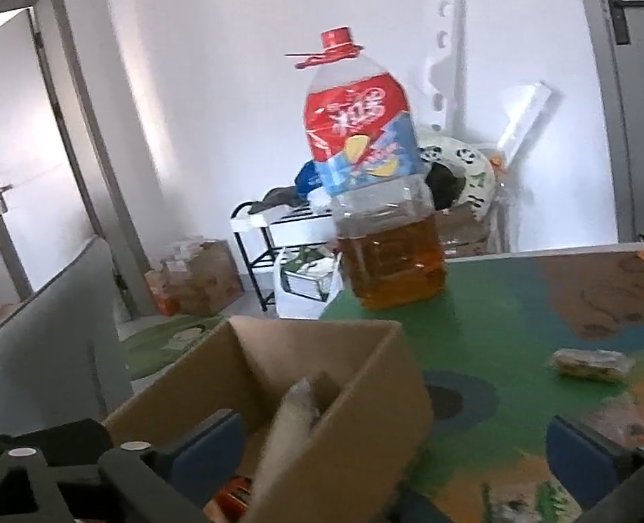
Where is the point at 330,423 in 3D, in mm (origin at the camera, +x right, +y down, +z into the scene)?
(3, 78, 244)

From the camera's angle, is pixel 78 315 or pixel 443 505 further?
pixel 78 315

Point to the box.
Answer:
[336,391]

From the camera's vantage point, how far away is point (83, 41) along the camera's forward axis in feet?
8.156

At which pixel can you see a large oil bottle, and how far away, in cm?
(378, 209), 52.2 cm

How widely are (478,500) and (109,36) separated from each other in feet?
9.664

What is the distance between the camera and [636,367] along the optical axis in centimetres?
34.1

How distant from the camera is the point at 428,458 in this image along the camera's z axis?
33.4 cm

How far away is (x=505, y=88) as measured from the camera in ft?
5.798

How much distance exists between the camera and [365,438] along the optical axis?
0.265 meters

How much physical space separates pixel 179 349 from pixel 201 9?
157.0 cm

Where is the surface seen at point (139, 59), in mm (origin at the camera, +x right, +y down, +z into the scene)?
(-979, -1058, 2504)

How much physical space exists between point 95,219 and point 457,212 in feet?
6.735

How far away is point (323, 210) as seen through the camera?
85.17 inches

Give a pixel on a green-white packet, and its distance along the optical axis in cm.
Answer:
[525, 507], 24.4 cm

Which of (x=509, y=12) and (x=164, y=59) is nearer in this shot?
(x=509, y=12)

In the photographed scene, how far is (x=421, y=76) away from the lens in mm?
1866

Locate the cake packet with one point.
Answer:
[294, 426]

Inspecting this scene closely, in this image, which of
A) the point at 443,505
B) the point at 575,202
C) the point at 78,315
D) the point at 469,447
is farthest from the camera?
the point at 575,202

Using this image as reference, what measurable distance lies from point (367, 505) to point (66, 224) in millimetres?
3012

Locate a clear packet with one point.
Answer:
(588, 367)

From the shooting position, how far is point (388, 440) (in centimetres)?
28.3
